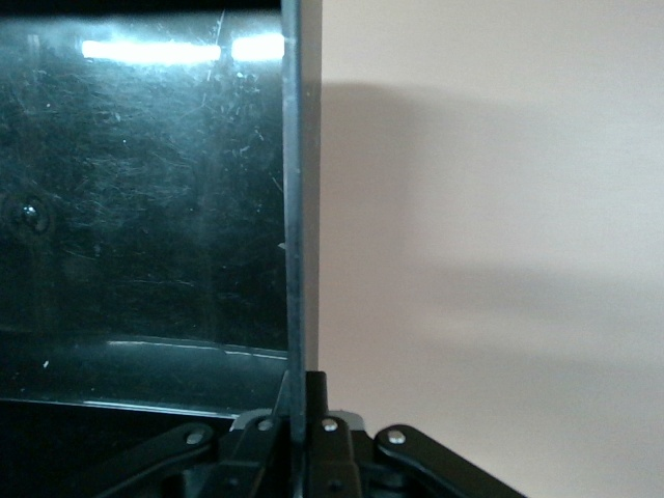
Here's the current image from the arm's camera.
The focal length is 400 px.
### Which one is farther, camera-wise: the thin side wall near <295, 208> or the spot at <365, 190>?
The spot at <365, 190>.

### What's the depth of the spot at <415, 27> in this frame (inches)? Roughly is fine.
Roughly 11 inches.

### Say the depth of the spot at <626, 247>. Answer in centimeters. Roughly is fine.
Roughly 28 centimeters.

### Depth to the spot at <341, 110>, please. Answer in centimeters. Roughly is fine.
Roughly 29 centimeters.

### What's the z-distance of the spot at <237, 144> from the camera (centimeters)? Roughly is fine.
Roughly 19 centimeters.

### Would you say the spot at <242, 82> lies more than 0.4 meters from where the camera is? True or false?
False.

